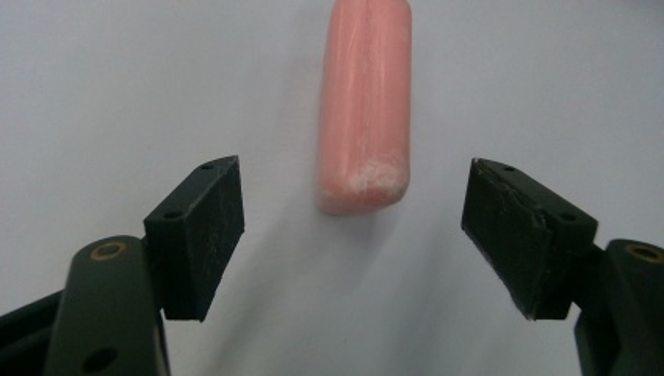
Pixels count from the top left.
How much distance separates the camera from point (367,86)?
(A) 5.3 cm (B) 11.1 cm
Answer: (B)
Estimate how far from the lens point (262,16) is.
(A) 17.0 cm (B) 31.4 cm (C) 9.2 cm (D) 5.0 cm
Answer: (A)
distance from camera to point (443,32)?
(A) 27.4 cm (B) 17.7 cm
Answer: (B)
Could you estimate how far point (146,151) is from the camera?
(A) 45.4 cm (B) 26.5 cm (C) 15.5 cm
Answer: (C)
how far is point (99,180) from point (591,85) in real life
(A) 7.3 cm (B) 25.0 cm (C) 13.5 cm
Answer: (B)
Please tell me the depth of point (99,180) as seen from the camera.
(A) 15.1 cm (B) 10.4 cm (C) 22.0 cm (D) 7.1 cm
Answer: (A)
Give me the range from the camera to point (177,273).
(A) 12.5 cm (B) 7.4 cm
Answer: (B)
